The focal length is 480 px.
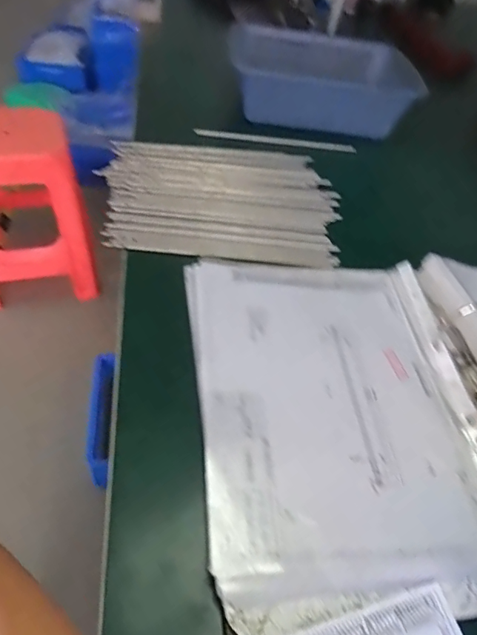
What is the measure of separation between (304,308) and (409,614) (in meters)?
0.270

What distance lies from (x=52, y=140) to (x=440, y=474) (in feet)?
4.092

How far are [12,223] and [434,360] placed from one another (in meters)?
1.456

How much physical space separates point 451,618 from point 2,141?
1329mm

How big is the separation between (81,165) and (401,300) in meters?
1.236

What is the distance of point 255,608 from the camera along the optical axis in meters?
0.294

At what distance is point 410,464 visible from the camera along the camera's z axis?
1.238 ft

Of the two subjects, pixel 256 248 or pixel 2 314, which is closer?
pixel 256 248

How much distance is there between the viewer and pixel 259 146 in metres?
0.724

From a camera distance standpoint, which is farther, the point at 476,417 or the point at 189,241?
the point at 189,241

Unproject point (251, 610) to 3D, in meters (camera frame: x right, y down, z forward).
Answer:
(0.008, 0.177, 0.293)

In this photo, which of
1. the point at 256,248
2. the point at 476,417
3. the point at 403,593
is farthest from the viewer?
the point at 256,248

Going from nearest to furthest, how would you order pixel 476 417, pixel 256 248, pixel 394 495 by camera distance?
pixel 394 495
pixel 476 417
pixel 256 248

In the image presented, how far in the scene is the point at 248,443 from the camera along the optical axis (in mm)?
370

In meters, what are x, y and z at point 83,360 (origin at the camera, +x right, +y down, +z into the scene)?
(-0.384, 0.105, 1.198)

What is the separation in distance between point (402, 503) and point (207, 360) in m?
0.188

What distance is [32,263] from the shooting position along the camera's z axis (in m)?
1.301

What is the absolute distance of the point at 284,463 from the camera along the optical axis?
0.363 metres

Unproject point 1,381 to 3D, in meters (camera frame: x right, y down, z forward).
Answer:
(-0.571, 0.154, 1.165)

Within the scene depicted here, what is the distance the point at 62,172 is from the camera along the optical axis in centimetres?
118.6

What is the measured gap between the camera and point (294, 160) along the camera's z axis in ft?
2.286

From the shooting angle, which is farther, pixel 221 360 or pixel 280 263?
pixel 280 263

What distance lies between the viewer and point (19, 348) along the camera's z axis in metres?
1.227
